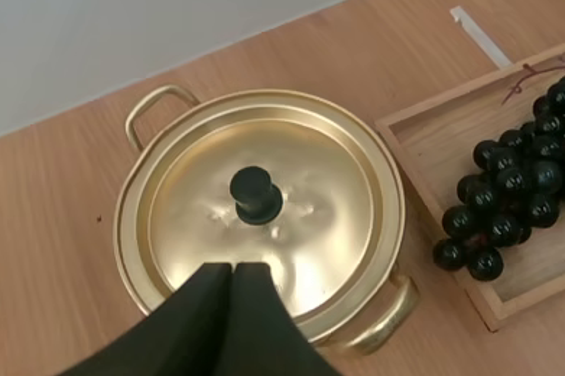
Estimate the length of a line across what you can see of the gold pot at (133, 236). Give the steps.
True size ≈ 16.9 cm
Edges: (123, 184), (401, 236)
Size in the image = sqrt((401 - 123)^2 + (236 - 184)^2) = 283 px
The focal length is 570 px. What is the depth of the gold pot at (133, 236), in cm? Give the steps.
Depth = focal length * true size / size in the image = 570 * 16.9 / 283 = 34.0 cm
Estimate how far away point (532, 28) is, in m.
0.48
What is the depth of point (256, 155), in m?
0.35
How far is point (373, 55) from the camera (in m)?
0.48
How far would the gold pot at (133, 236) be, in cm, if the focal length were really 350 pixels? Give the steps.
Depth = focal length * true size / size in the image = 350 * 16.9 / 283 = 20.9 cm
